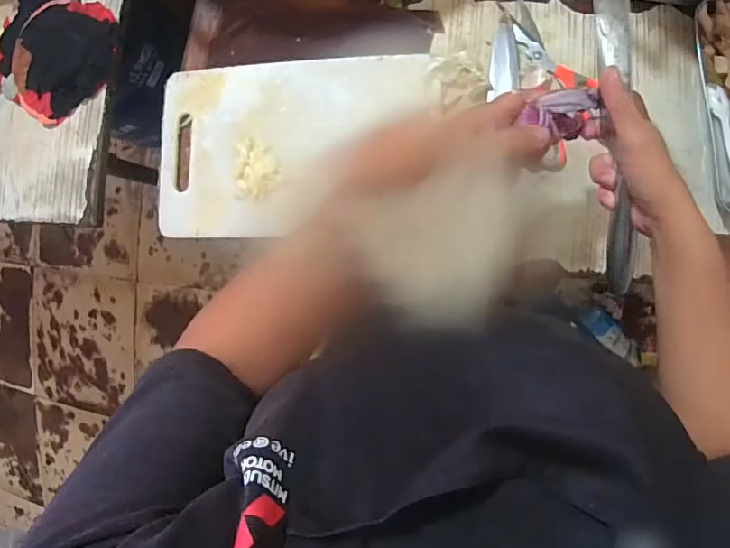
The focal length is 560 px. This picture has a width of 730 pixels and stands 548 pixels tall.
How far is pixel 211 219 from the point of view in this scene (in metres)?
0.616

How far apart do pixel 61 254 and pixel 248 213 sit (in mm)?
1229

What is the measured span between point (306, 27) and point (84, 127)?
0.954 ft

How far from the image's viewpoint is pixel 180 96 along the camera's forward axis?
2.020ft

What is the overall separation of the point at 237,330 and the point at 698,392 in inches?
12.52

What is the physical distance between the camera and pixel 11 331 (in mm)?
1610

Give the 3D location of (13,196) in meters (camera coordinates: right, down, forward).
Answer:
(-0.453, -0.084, 0.605)

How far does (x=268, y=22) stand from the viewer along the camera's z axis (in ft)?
2.010

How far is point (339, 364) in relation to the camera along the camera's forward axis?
0.297 meters

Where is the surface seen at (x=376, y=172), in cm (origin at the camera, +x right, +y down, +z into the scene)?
(0.8, -6.8, 37.2)

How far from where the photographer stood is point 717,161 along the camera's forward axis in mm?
517

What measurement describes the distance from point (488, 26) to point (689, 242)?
0.356m

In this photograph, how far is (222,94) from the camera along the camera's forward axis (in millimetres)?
608

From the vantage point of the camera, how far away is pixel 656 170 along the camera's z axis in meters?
0.337

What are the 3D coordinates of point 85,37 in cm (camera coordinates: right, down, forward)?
(-34.5, -27.1, 56.6)

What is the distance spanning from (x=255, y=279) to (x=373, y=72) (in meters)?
0.317

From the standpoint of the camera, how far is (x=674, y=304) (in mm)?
346

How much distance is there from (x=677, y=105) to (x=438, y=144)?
35.0 centimetres
